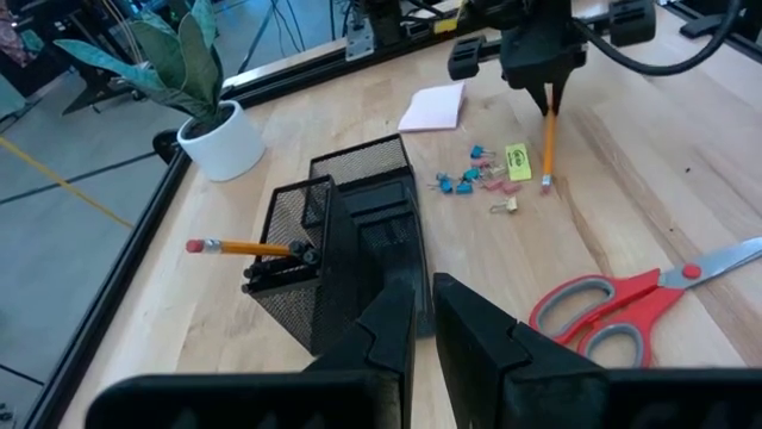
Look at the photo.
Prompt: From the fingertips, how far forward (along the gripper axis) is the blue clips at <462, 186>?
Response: Looks like 27.6 centimetres.

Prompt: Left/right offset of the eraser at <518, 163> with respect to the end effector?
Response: Approximately 12.3 centimetres to the right.

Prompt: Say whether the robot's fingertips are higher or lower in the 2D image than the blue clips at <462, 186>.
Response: In the 2D image, the robot's fingertips appear lower than the blue clips at <462, 186>.

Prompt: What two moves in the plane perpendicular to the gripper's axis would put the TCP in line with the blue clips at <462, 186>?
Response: Move the gripper 6.7 centimetres to the right and 4.6 centimetres down.

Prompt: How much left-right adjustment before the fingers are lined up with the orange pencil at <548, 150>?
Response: It's 14.7 centimetres to the right.

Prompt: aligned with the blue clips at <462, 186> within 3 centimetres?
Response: No.

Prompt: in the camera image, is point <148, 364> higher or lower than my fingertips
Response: Point <148, 364> is lower in the camera image.

